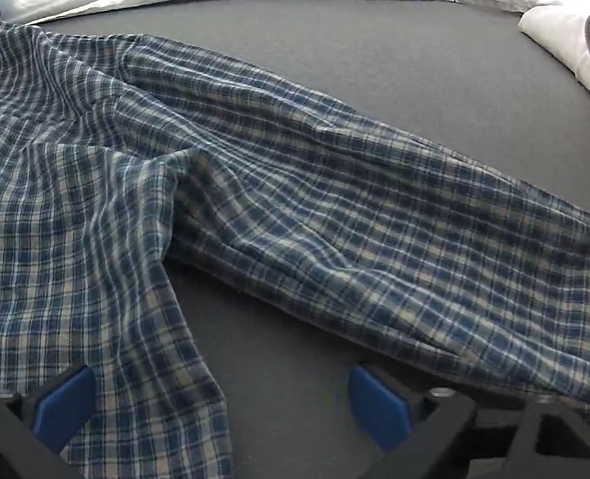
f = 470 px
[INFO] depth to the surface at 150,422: 14.6 cm.
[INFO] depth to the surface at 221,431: 14.1 cm.
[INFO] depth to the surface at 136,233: 16.4 cm.
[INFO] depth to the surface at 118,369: 15.6 cm.
